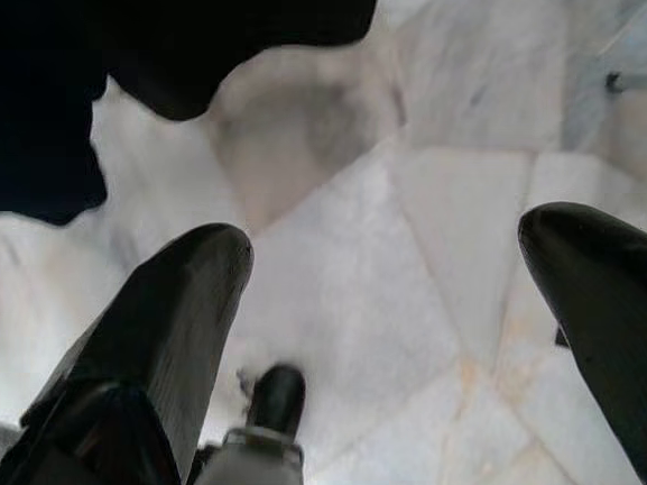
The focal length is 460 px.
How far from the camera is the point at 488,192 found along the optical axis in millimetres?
666

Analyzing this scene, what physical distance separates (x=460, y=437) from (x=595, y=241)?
0.618 m

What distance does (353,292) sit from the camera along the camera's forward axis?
642 millimetres

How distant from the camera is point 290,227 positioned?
65.2 cm

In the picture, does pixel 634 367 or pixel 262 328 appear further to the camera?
pixel 262 328

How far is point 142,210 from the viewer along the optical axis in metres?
0.648

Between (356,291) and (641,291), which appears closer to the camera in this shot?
(641,291)

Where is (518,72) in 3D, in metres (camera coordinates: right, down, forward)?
(0.300, -0.261, 0.694)

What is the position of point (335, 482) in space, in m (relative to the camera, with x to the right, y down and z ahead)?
(0.017, 0.323, 0.608)

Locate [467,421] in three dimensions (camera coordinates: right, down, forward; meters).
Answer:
(0.198, 0.246, 0.623)

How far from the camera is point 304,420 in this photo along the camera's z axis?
61.7cm

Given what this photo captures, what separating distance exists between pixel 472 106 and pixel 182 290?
699 millimetres

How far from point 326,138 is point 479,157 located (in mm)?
229

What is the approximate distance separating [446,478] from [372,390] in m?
0.154

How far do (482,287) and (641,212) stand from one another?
267 mm

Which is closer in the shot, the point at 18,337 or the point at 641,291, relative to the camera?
the point at 641,291

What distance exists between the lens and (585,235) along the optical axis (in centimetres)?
8.3

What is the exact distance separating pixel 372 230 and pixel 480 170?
0.185m

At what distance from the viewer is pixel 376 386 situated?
626 mm

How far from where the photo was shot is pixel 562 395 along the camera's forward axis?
0.629 metres

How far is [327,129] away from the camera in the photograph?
2.214ft
